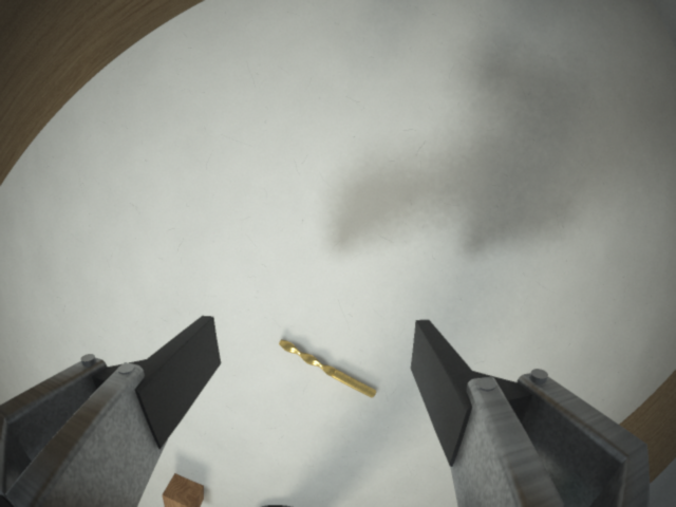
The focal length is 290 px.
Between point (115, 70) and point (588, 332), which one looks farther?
point (588, 332)

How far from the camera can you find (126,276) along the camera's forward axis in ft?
0.659

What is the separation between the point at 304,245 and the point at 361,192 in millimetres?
51

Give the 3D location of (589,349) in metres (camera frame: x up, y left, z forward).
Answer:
(-0.095, -0.250, 0.204)

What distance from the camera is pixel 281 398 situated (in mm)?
214

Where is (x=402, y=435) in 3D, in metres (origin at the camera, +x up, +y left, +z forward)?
(-0.160, -0.057, 0.219)

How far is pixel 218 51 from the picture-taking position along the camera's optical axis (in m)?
0.171

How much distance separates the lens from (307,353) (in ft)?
0.677

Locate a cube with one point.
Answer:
(183, 492)

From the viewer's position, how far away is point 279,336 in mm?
205

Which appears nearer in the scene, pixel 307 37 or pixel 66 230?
pixel 307 37

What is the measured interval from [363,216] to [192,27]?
0.685 ft

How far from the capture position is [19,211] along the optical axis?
19.4 cm

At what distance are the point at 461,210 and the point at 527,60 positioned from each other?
146mm

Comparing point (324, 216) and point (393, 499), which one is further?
point (393, 499)

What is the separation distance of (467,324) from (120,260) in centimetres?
28.2

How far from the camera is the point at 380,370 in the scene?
8.17 inches

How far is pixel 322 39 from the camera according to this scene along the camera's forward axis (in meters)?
0.170
